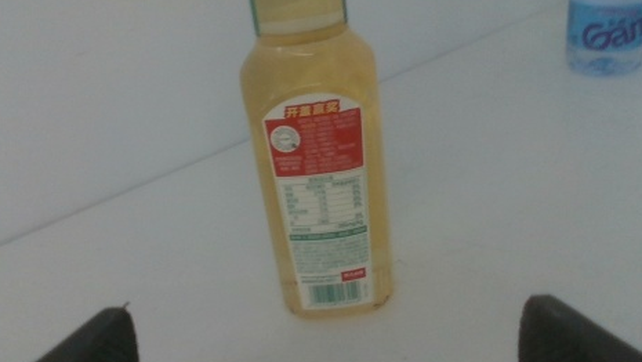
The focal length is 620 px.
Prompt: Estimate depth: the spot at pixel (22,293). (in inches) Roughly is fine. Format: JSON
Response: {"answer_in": 15}

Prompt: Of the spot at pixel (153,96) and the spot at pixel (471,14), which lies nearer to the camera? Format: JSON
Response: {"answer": "spot at pixel (153,96)"}

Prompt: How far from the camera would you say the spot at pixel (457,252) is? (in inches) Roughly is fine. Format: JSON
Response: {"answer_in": 14}

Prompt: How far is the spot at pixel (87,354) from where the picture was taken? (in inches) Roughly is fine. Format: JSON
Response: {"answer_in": 4}

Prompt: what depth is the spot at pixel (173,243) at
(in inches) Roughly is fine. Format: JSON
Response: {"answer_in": 16}

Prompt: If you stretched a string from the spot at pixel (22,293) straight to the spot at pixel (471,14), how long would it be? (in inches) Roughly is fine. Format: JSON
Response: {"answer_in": 19}

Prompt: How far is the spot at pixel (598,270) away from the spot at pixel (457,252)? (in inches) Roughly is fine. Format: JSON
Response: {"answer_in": 3}

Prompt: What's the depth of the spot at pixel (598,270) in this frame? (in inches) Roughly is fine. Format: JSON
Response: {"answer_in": 13}

